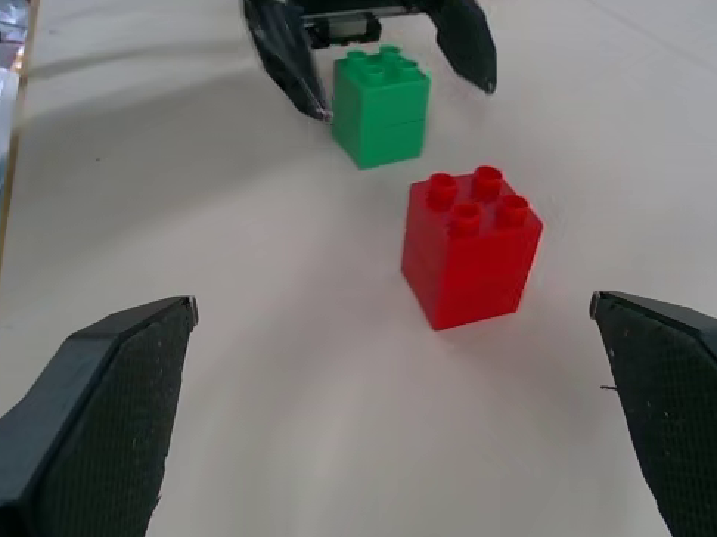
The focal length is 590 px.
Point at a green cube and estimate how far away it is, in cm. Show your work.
Location: (381, 89)
Edge pixels: (379, 165), (383, 45)
Size in pixels = sqrt((383 - 379)^2 + (165 - 45)^2) = 120 px
Physical size ≈ 5.1 cm
Distance from the camera = focal length * physical size / size in pixels = 590 * 5.1 / 120 = 25.1 cm
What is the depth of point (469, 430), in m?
0.163
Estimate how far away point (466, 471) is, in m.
0.154
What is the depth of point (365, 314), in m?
0.194
